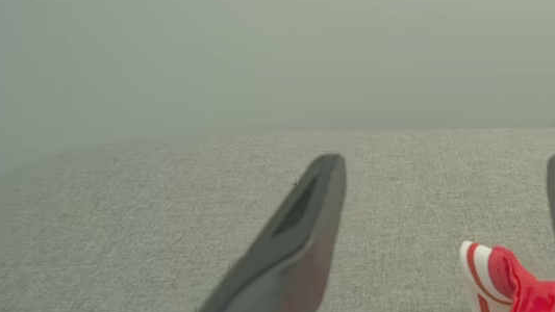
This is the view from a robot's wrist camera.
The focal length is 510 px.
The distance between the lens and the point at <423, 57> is 0.650 m.
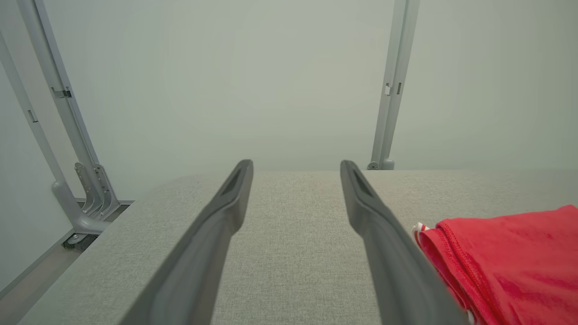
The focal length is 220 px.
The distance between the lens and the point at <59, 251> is 0.674 m.
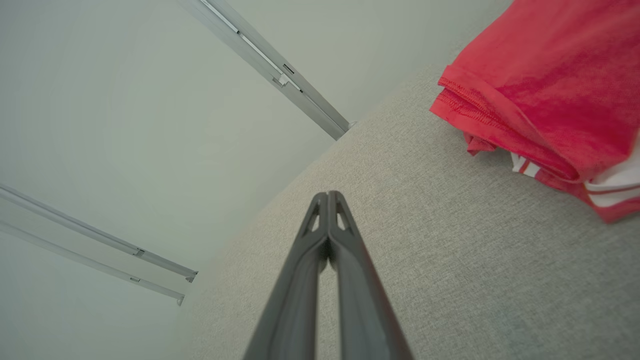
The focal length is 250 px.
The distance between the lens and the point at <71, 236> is 1.010 m.
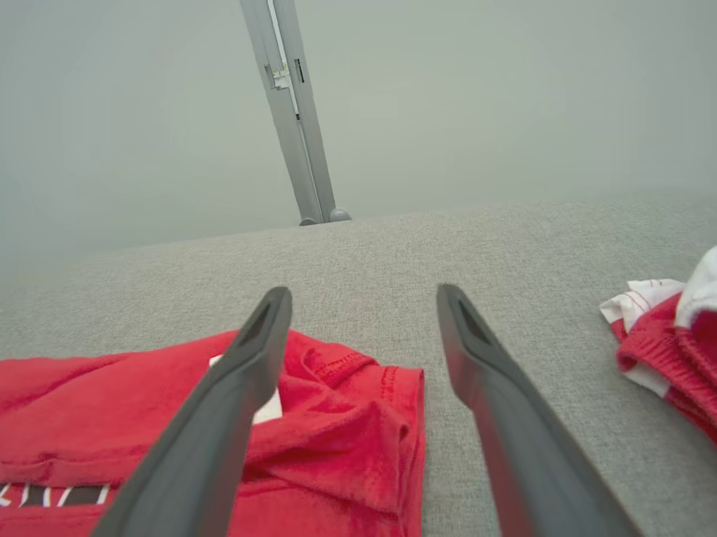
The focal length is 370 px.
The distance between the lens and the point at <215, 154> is 0.651 m.
